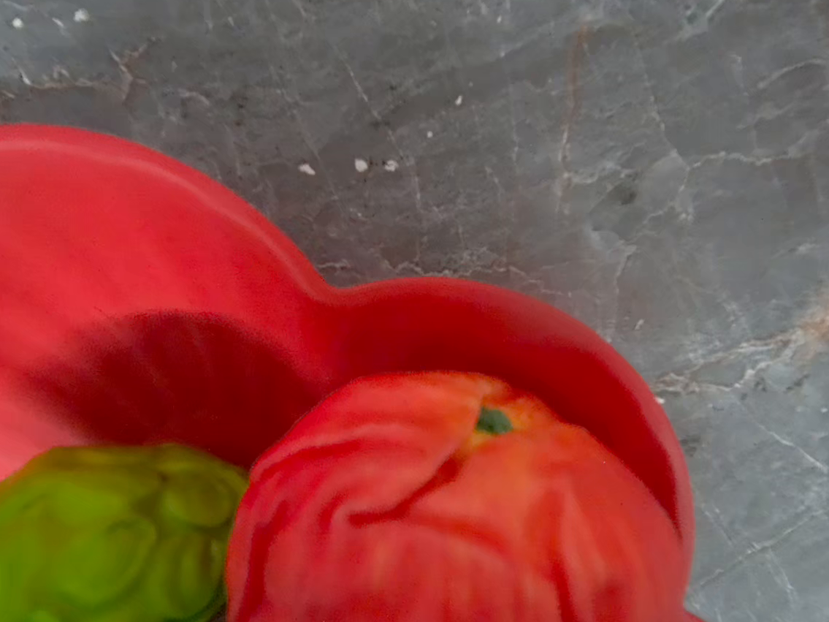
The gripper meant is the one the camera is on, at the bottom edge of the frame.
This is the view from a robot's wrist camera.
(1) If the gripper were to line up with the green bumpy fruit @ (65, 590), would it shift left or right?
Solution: left
